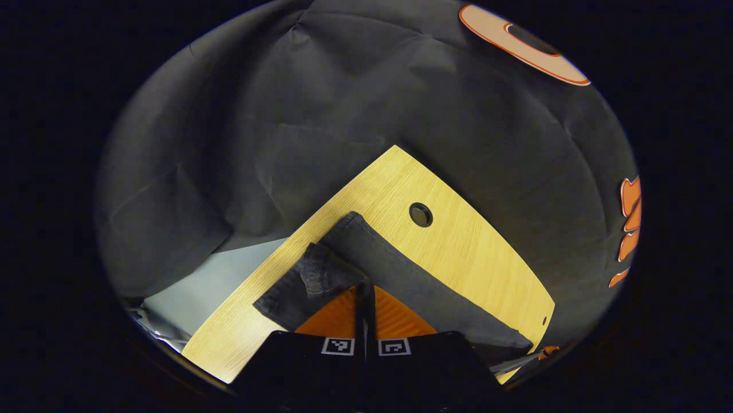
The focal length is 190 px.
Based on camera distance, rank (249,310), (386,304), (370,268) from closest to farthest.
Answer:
(386,304) < (249,310) < (370,268)

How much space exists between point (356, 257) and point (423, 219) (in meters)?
0.168

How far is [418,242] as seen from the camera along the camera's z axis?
1.040 feet

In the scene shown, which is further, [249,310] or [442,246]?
[442,246]

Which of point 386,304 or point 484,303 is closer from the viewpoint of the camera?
point 386,304

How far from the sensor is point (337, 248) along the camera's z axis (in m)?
0.248

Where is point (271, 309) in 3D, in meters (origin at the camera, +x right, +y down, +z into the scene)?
(-0.115, 0.139, 0.171)

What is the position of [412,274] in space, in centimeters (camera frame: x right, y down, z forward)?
(7.7, 12.2, 27.8)

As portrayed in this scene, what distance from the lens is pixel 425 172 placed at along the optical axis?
425 millimetres

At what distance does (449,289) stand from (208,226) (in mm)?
796

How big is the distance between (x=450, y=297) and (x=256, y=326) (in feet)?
1.047

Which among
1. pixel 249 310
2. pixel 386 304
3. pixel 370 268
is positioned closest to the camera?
pixel 386 304

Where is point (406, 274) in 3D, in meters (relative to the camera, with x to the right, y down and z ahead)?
(0.067, 0.120, 0.274)

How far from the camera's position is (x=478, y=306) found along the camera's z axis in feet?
0.939

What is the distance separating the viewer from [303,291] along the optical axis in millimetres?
196

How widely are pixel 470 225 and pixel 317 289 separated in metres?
0.375

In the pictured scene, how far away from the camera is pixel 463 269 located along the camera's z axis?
323mm

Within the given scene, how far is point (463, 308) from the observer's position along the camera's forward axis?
0.273m

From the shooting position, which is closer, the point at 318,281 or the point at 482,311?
the point at 318,281

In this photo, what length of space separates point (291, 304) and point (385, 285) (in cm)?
13.6

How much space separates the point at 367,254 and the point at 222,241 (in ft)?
2.693

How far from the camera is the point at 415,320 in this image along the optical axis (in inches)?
3.52

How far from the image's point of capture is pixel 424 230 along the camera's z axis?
13.23 inches
